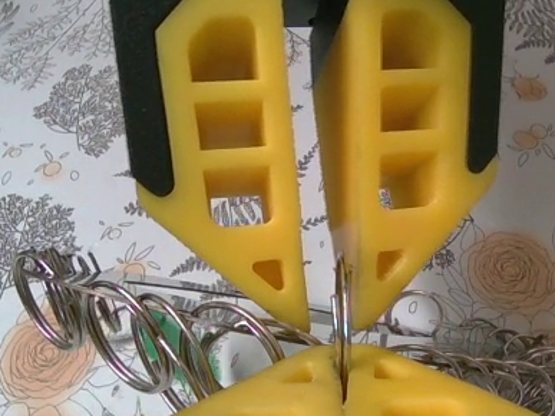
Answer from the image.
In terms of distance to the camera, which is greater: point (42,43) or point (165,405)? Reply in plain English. Looks like point (42,43).
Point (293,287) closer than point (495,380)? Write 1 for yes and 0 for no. 1
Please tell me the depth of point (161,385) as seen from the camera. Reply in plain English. Close to 21.9cm.
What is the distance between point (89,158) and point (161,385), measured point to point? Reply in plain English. About 13.3cm apart.
